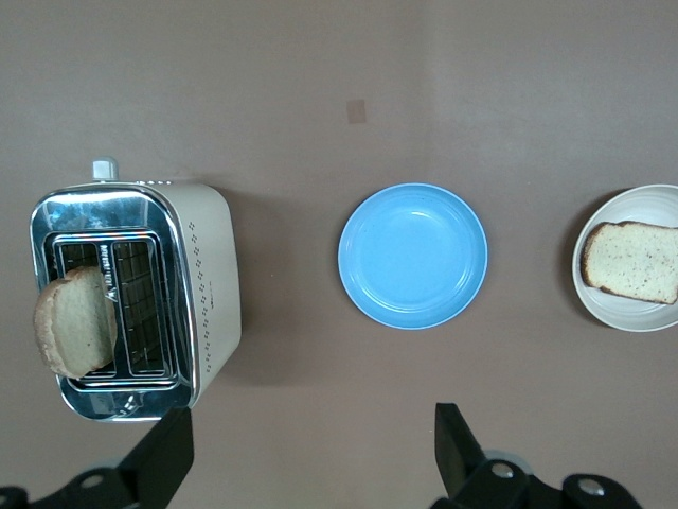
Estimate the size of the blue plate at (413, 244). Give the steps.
Physical size: about 19.8 cm
Edges: (338, 256), (486, 256)
Size in pixels = 486 - 338 = 148 px
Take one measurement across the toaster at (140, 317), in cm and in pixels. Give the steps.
Physical size: about 24.4 cm
Edges: (126, 182), (152, 419)
Size in pixels = sqrt((152 - 126)^2 + (419 - 182)^2) = 238 px
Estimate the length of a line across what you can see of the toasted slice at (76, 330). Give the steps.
Physical size: about 9.6 cm
Edges: (60, 279), (90, 371)
Size in pixels = sqrt((90 - 60)^2 + (371 - 279)^2) = 97 px
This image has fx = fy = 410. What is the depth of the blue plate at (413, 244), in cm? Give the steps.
Depth = focal length * physical size / size in pixels = 410 * 19.8 / 148 = 54.9 cm
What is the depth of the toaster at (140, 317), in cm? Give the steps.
Depth = focal length * physical size / size in pixels = 410 * 24.4 / 238 = 42.0 cm
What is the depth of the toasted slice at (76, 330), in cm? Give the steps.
Depth = focal length * physical size / size in pixels = 410 * 9.6 / 97 = 40.6 cm
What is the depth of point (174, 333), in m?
0.41
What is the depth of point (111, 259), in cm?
39.6
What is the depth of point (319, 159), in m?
0.55
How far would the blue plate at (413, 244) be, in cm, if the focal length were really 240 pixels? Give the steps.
Depth = focal length * physical size / size in pixels = 240 * 19.8 / 148 = 32.1 cm
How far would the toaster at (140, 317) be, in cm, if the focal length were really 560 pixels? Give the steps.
Depth = focal length * physical size / size in pixels = 560 * 24.4 / 238 = 57.4 cm
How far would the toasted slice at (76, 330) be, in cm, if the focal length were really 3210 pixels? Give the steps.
Depth = focal length * physical size / size in pixels = 3210 * 9.6 / 97 = 317.7 cm
